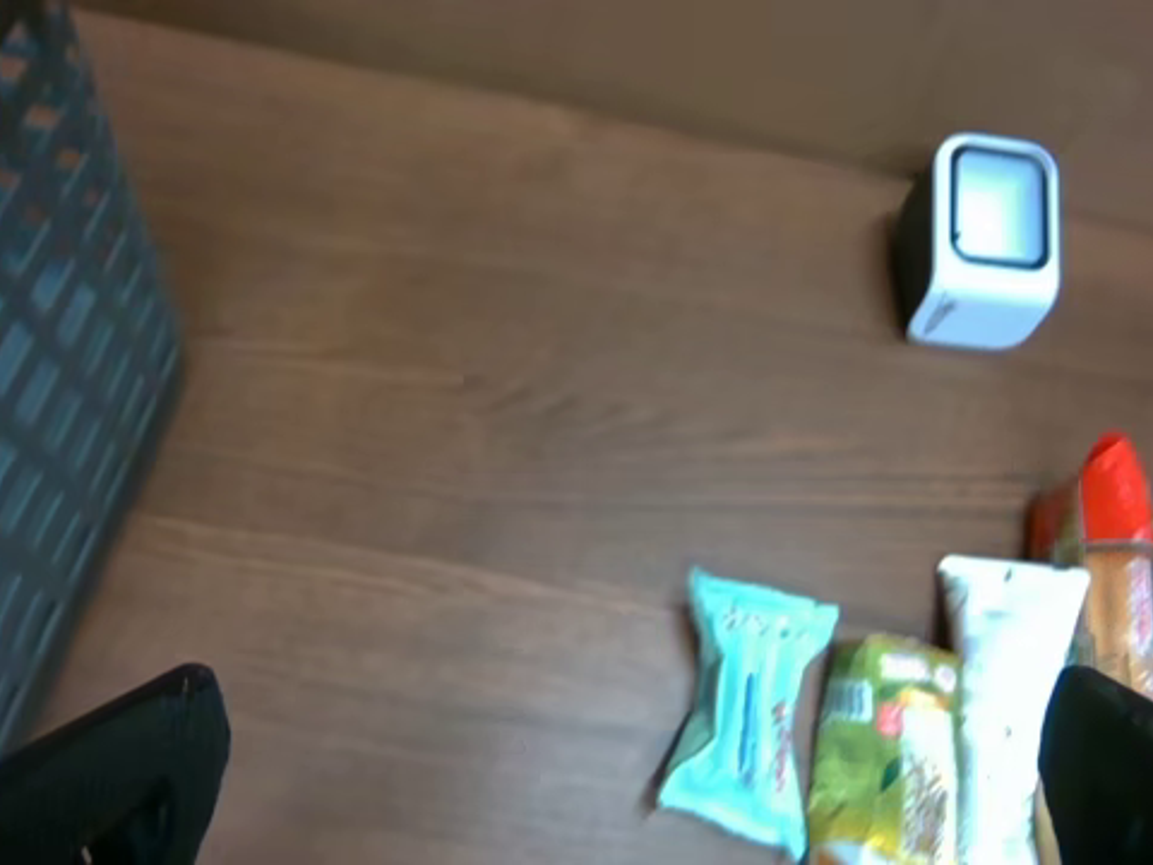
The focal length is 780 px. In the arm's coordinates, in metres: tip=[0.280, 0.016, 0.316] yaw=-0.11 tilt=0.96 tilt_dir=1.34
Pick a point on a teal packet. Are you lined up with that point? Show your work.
Teal packet: at (765, 628)
Spot straight below the gripper: (505, 813)
Error right in the image ≈ 0.127 m
Error up in the image ≈ 0.088 m
Image right, in the arm's axes = (cos(yaw), sin(yaw)) = (cos(-0.11), sin(-0.11)) = (0.994, -0.110)
Image up, in the arm's axes = (-sin(yaw), cos(yaw)) = (0.110, 0.994)
Move = error right × image right + error up × image up = 0.127 × (0.994, -0.110) + 0.088 × (0.110, 0.994) = (0.136, 0.074) m
Target = tip + move = (0.280, 0.016) + (0.136, 0.074) = (0.416, 0.090) m
Distance to move = √(0.136² + 0.074²) = 0.155 m
Lined up (within 0.02 m)? 0.155 ≥ 0.02, so no
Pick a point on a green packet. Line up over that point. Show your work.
Green packet: at (887, 765)
Spot straight below the gripper: (505, 813)
Error right in the image ≈ 0.187 m
Error up in the image ≈ 0.023 m
Image right, in the arm's axes = (cos(yaw), sin(yaw)) = (cos(-0.11), sin(-0.11)) = (0.994, -0.110)
Image up, in the arm's axes = (-sin(yaw), cos(yaw)) = (0.110, 0.994)
Move = error right × image right + error up × image up = 0.187 × (0.994, -0.110) + 0.023 × (0.110, 0.994) = (0.188, 0.002) m
Target = tip + move = (0.280, 0.016) + (0.188, 0.002) = (0.468, 0.018) m
Distance to move = √(0.188² + 0.002²) = 0.188 m
Lined up before moving (within 0.02 m)? 0.188 ≥ 0.02, so no
